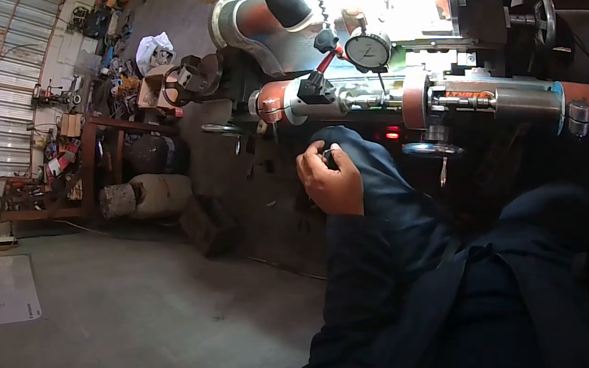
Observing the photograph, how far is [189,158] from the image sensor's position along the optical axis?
179.5 centimetres

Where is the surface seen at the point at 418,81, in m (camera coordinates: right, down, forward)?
(0.166, -0.140, 0.348)

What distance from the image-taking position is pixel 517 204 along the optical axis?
0.452m

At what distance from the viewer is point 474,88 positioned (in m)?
0.356

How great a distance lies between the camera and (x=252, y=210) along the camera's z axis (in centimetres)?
148.8

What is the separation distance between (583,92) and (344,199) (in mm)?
401

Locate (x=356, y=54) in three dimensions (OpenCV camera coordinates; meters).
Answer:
(0.074, -0.162, 0.327)

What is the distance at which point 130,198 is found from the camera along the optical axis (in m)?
1.483

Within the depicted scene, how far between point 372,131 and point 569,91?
533 mm

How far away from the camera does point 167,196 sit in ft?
5.401

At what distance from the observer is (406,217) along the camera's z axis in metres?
0.471

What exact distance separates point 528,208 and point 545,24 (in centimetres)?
36.7

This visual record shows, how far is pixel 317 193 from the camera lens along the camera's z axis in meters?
0.472

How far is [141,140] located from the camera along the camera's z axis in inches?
65.70

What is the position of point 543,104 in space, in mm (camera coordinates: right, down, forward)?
(324, -101, 261)
